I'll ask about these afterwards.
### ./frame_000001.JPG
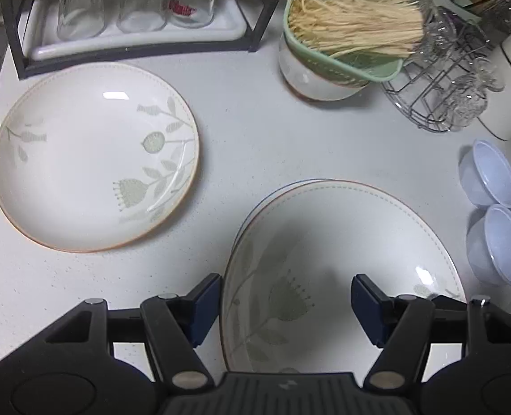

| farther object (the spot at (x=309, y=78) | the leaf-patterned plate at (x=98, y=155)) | The spot at (x=309, y=78) |
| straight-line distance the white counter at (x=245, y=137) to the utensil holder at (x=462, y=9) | 0.484 meters |
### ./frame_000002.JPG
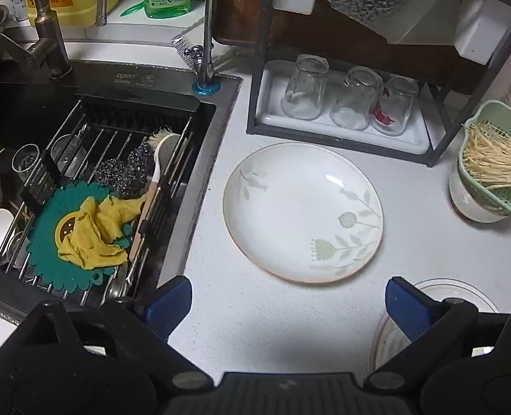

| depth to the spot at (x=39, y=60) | 0.420 meters |
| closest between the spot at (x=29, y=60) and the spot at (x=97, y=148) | The spot at (x=29, y=60) |
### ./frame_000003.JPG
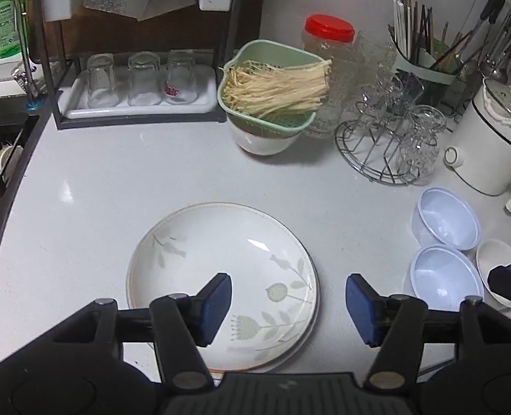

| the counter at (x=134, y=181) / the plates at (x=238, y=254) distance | 0.183 meters |
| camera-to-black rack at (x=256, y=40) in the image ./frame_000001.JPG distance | 0.375 meters |
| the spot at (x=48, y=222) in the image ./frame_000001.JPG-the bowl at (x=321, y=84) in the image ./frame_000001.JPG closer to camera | The spot at (x=48, y=222) in the image ./frame_000001.JPG |
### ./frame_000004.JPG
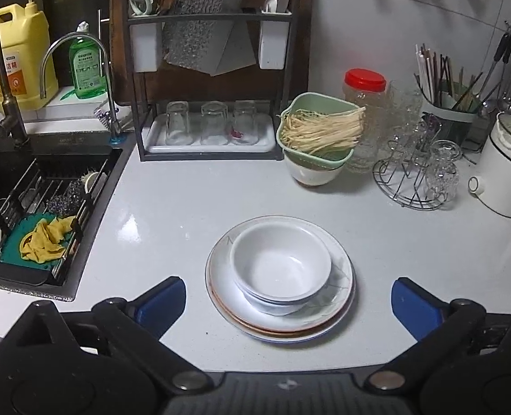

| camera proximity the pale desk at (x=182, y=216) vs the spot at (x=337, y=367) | The spot at (x=337, y=367) |
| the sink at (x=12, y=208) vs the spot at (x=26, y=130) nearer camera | The sink at (x=12, y=208) |
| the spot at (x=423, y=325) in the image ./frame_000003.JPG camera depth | 0.082 meters |
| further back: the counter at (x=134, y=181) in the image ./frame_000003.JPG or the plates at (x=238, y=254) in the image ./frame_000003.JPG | The counter |
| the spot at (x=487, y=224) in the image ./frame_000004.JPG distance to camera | 0.571 meters |
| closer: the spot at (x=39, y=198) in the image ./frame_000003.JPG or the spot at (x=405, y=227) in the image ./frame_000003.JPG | The spot at (x=39, y=198) in the image ./frame_000003.JPG |
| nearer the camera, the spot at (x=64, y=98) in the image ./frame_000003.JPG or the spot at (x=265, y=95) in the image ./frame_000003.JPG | The spot at (x=265, y=95) in the image ./frame_000003.JPG |
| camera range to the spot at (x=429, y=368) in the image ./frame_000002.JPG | 0.060 meters |
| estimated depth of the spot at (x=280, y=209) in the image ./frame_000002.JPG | 0.403 meters |
